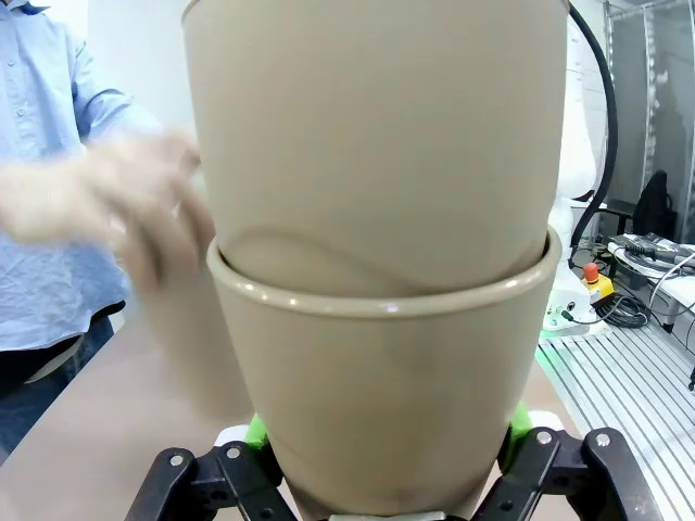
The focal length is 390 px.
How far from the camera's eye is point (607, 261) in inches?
41.60

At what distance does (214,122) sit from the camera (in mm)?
61

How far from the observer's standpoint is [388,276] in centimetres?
6.3

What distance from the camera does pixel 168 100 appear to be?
7.788ft

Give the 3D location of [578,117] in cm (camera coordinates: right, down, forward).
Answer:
(44.0, -28.5, 62.7)

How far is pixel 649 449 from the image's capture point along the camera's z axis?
428mm

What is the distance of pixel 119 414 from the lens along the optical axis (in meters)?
0.369

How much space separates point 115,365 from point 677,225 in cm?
388.4

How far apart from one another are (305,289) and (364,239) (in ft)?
0.045

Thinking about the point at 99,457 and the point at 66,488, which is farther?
the point at 99,457

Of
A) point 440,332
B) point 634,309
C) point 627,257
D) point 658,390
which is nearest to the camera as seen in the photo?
point 440,332

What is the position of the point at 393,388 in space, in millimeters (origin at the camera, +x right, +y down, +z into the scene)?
(8, 22, 69)

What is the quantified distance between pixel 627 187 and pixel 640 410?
3389 mm

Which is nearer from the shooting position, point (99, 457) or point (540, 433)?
point (540, 433)

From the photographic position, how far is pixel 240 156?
0.060m

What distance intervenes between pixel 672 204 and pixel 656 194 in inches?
32.67

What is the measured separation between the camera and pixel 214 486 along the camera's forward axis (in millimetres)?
86

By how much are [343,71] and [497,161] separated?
2.7cm

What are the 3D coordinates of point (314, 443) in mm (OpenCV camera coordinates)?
(-8, 39, 81)

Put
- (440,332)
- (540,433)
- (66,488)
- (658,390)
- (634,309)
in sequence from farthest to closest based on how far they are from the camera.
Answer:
1. (634,309)
2. (658,390)
3. (66,488)
4. (540,433)
5. (440,332)

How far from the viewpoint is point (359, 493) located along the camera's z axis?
0.086 metres

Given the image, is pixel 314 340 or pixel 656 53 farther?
pixel 656 53

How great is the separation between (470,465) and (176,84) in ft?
9.813
